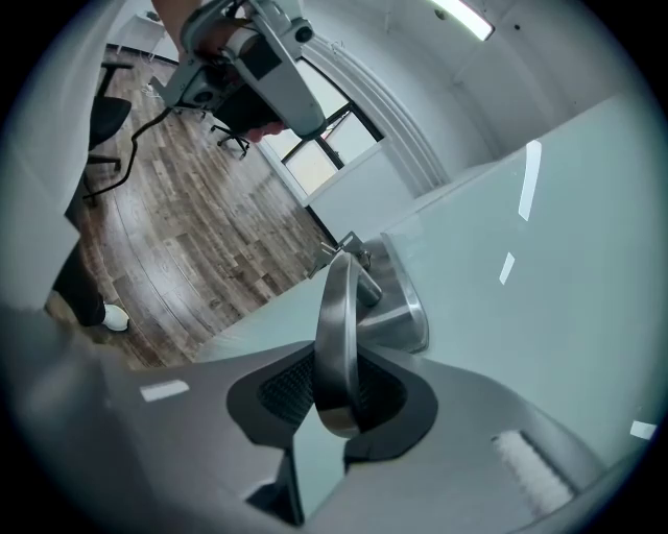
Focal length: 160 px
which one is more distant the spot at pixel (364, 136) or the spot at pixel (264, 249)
the spot at pixel (364, 136)
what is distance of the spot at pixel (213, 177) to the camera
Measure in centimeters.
120 cm
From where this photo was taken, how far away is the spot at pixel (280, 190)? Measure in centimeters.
211 cm
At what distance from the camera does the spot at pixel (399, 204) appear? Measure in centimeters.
212 cm
